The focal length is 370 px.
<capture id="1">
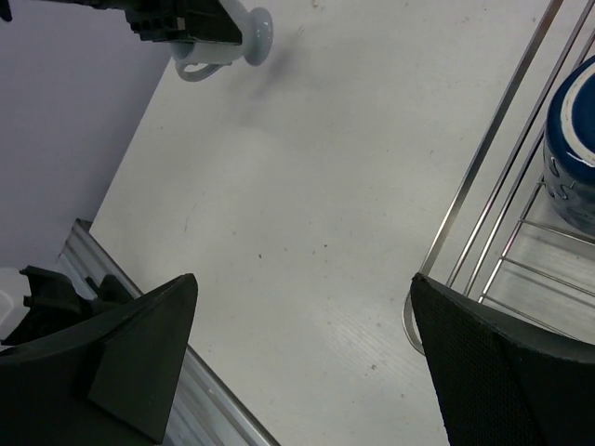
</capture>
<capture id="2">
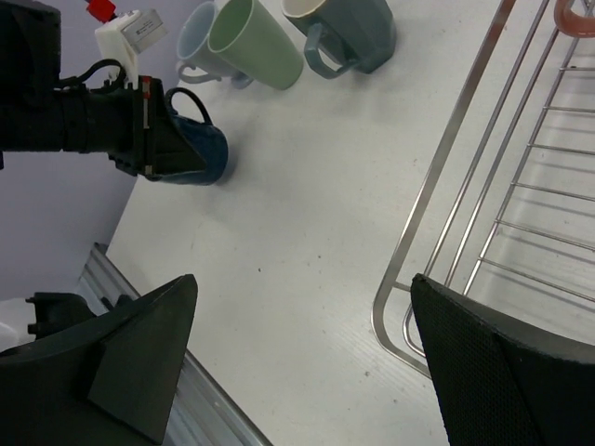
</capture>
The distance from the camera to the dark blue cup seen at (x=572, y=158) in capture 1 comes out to 17.0 centimetres.
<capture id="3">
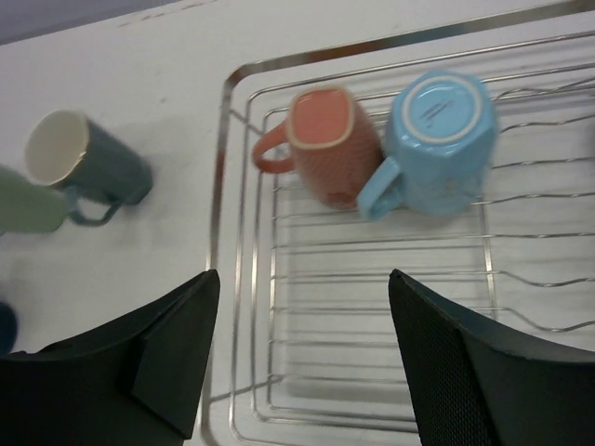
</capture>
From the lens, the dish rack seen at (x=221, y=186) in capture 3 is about 30.0 centimetres away.
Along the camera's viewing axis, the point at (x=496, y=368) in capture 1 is 8.1 centimetres out.
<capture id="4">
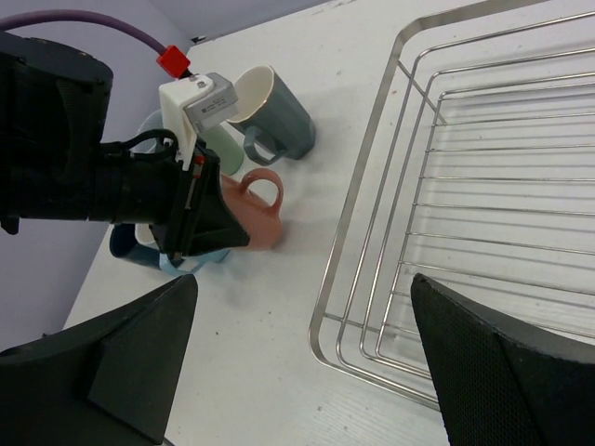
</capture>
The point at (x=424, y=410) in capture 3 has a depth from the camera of 10.4 centimetres.
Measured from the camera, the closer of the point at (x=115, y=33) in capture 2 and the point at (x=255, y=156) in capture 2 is the point at (x=115, y=33) in capture 2.
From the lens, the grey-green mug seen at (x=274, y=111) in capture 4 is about 42.3 centimetres away.
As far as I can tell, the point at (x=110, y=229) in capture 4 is 74.8 centimetres from the camera.
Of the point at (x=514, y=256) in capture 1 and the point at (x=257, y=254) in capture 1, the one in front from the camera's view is the point at (x=514, y=256) in capture 1.
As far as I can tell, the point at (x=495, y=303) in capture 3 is 31.6 centimetres from the camera.
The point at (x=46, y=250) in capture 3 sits 47.2 centimetres from the camera.
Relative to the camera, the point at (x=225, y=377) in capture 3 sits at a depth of 36.8 centimetres.
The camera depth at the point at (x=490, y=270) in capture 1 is 28.1 centimetres.
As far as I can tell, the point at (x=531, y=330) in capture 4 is 8.5 centimetres from the camera.
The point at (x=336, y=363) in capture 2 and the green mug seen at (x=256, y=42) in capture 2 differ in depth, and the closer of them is the point at (x=336, y=363) in capture 2.
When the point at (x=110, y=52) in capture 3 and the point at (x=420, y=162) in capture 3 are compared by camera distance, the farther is the point at (x=110, y=52) in capture 3.
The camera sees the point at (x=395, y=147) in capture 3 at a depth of 24.3 centimetres.
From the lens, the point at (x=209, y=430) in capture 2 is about 41.7 centimetres away.
